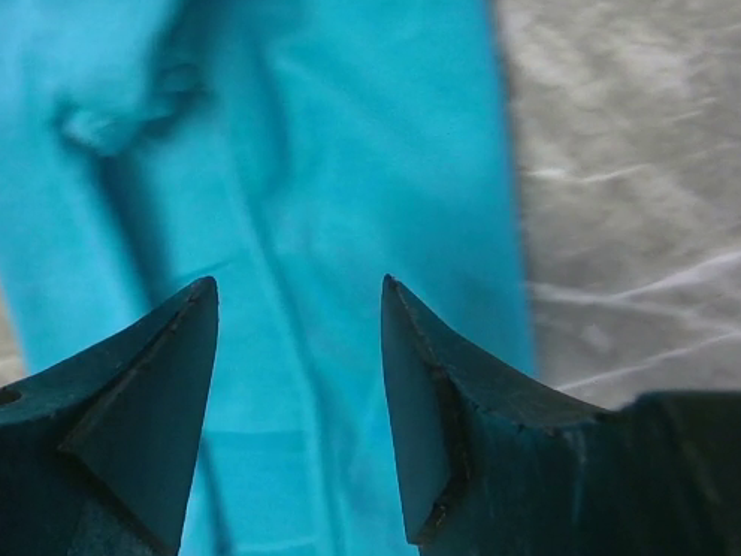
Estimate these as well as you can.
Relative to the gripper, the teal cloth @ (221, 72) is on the left.
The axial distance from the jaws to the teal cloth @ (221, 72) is 78 mm.
